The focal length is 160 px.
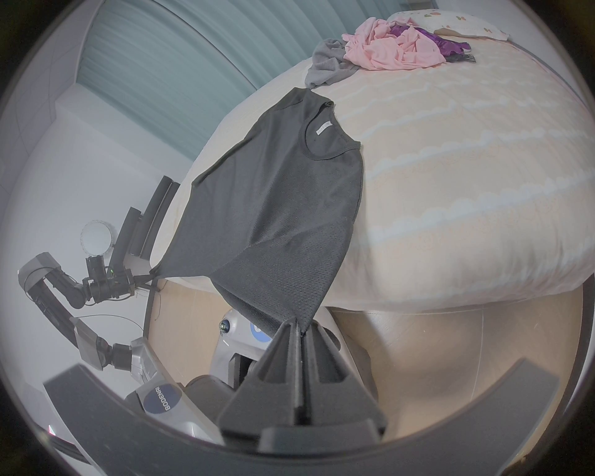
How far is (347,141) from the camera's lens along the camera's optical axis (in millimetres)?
203

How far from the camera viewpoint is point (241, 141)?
0.42 meters

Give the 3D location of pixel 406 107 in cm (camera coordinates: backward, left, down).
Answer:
(-16.9, -16.3, -19.6)

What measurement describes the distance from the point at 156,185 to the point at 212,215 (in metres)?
2.36

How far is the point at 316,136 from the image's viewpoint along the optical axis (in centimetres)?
24.5

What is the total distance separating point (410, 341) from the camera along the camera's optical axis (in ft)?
1.22

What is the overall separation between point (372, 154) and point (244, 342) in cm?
48.9

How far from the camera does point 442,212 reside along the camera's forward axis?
11.0 centimetres

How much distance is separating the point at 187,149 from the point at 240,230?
8.830 feet

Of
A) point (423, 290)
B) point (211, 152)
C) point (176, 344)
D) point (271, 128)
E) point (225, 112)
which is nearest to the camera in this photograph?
point (423, 290)

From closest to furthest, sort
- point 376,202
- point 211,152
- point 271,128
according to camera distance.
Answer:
1. point 376,202
2. point 271,128
3. point 211,152

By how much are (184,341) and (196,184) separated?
1.24m

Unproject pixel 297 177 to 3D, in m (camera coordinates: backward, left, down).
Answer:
(-0.221, -0.001, -0.087)

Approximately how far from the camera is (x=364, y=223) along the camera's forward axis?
0.495 ft

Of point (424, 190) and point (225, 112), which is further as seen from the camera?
point (225, 112)

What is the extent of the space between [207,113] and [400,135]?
221.1cm

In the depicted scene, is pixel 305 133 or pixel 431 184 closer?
pixel 431 184

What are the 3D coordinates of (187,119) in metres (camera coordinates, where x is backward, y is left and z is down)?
(-1.490, 1.392, -1.507)

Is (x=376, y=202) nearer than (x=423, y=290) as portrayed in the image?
No

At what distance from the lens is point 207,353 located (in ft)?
2.64

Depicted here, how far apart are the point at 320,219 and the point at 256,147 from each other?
30.5 cm

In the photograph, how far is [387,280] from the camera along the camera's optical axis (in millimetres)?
133

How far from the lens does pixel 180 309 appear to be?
1.19 m
